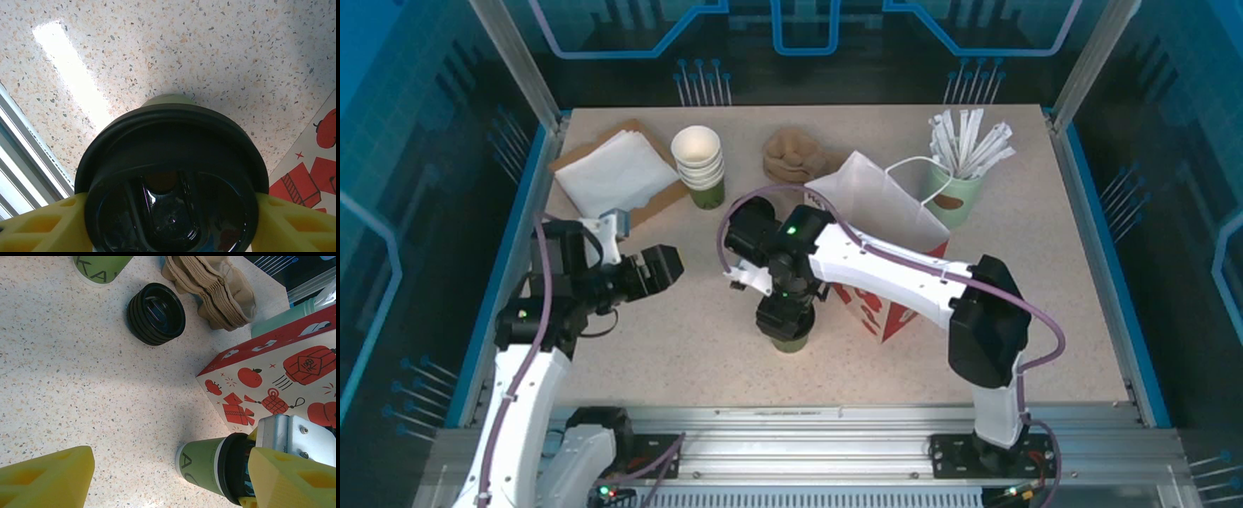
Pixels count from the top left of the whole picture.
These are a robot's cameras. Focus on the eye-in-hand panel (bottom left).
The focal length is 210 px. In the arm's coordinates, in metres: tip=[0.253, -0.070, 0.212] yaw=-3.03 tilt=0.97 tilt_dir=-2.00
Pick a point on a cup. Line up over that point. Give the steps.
Cup: at (207, 468)
Spot straight below the gripper: (72, 449)
Error right in the image ≈ 0.149 m
Error up in the image ≈ -0.022 m
Image right, in the arm's axes = (cos(yaw), sin(yaw)) = (cos(-3.03), sin(-3.03)) = (-0.994, -0.111)
Image up, in the arm's axes = (-sin(yaw), cos(yaw)) = (0.111, -0.994)
Move = error right × image right + error up × image up = 0.149 × (-0.994, -0.111) + (-0.022) × (0.111, -0.994) = (-0.151, 0.005) m
Goal = tip + move = (0.253, -0.070) + (-0.151, 0.005) = (0.102, -0.065) m
Length of the move = √((-0.151)² + 0.005²) = 0.151 m
Lined up already (within 0.02 m)? 0.151 ≥ 0.02, so no
